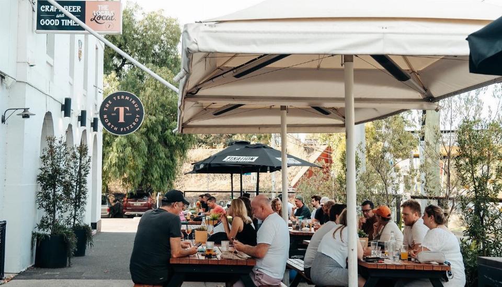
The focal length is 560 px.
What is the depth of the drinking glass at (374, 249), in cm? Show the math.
Edges: (373, 241), (373, 256)
True span ≈ 17.0 cm
Span in the image = 256 − 241 = 15 px
Distance from the camera = focal length × true span / span in the image = 560 × 17.0 / 15 = 634.7 cm
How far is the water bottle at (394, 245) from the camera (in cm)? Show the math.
Edges: (393, 231), (395, 259)
True span ≈ 30.8 cm
Span in the image = √((395 − 393)² + (259 − 231)²) = 28 px
Distance from the camera = focal length × true span / span in the image = 560 × 30.8 / 28 = 616.0 cm
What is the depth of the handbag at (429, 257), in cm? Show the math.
Edges: (416, 256), (445, 257)
True span ≈ 29.2 cm
Span in the image = √((445 − 416)² + (257 − 256)²) = 29 px
Distance from the camera = focal length × true span / span in the image = 560 × 29.2 / 29 = 563.9 cm
